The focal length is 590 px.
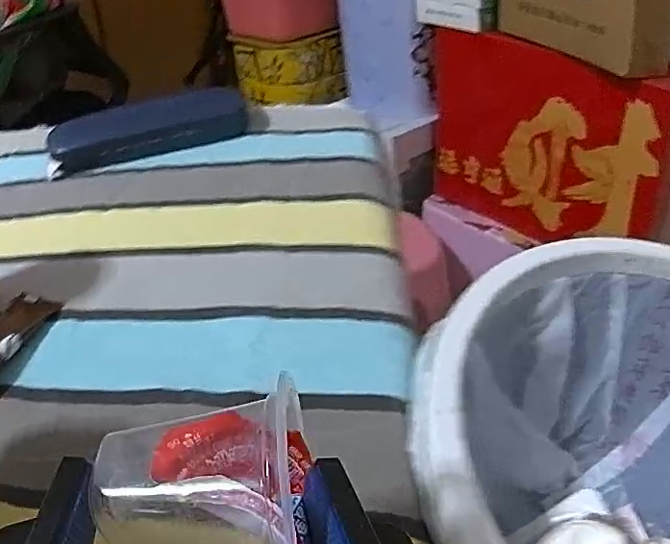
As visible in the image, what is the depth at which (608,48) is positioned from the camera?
0.67 m

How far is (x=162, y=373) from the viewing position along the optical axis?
0.22 metres

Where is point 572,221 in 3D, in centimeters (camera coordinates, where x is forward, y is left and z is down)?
(85.6, -36.8, -8.1)

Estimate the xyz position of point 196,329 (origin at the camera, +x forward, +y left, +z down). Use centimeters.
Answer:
(24.6, 5.9, 2.4)

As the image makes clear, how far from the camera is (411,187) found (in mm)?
1022

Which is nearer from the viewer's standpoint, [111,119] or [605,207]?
[111,119]

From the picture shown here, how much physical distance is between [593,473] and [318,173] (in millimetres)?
254

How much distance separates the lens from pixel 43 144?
0.42 metres

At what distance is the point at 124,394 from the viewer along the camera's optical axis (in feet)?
0.70

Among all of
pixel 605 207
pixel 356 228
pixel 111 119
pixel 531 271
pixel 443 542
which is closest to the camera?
pixel 443 542

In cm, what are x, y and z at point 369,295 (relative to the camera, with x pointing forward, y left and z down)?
(26.4, -1.6, 1.0)

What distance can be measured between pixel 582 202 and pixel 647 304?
0.59 meters

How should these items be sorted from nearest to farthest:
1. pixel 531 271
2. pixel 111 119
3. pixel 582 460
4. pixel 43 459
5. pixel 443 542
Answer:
pixel 443 542 → pixel 43 459 → pixel 531 271 → pixel 582 460 → pixel 111 119

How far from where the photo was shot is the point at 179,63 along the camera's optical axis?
3.574 feet

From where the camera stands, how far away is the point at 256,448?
0.362 ft

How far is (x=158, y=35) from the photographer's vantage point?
3.371 feet

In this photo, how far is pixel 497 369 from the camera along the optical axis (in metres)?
0.27

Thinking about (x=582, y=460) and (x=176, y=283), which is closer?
(x=176, y=283)

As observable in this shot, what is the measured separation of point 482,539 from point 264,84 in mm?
1032

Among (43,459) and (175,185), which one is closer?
(43,459)

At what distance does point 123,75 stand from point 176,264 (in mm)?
765

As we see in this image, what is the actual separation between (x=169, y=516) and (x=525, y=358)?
226 mm
